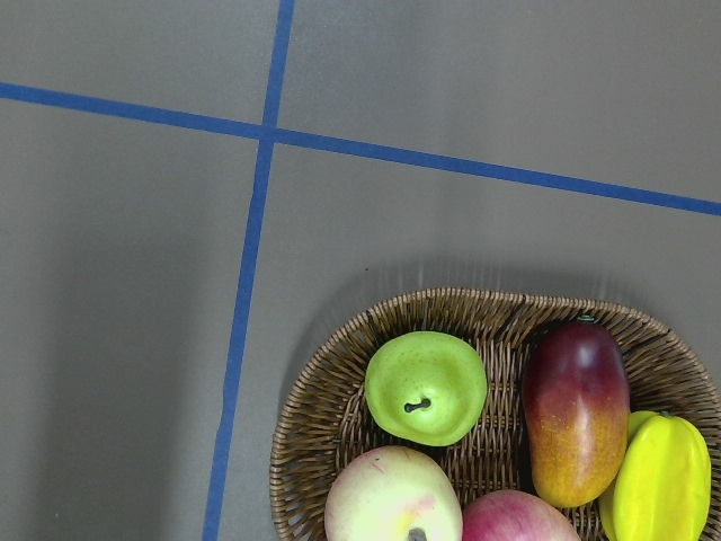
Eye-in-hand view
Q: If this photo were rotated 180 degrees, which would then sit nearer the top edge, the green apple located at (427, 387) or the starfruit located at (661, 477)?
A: the starfruit
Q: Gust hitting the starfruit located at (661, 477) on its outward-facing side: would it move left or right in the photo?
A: left
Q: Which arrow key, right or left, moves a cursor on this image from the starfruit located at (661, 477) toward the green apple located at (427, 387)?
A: left
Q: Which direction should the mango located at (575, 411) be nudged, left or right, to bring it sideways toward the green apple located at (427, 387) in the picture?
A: left
